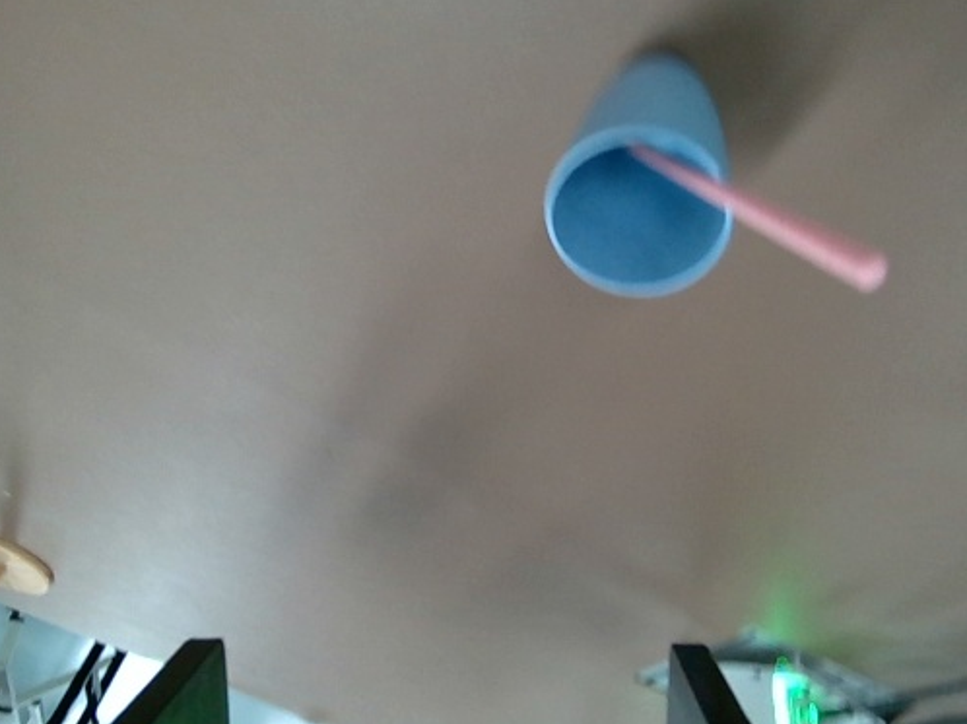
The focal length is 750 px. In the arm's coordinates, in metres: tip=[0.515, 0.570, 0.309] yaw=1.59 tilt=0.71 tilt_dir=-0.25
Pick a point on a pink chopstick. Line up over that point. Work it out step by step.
Pink chopstick: pixel (762, 214)
Going straight down, the gripper lands at: (612, 80)
Offset right in the image ≈ 0.066 m
Offset up in the image ≈ 0.012 m (measured parallel to the ground, though from here the point appears below the landing spot)
Image right, in the arm's axes = (cos(yaw), sin(yaw)) = (cos(1.59), sin(1.59)) = (-0.019, 1.000)
Image up, in the arm's axes = (-sin(yaw), cos(yaw)) = (-1.000, -0.019)
Move = offset right × image right + offset up × image up = 0.066 × (-0.019, 1.000) + 0.012 × (-1.000, -0.019) = (-0.013, 0.066) m
Target = tip + move = (0.515, 0.570) + (-0.013, 0.066) = (0.502, 0.636) m
Distance to move = √((-0.013)² + 0.066²) = 0.067 m
Lined up before the move (within 0.02 m)? 0.067 ≥ 0.02, so no
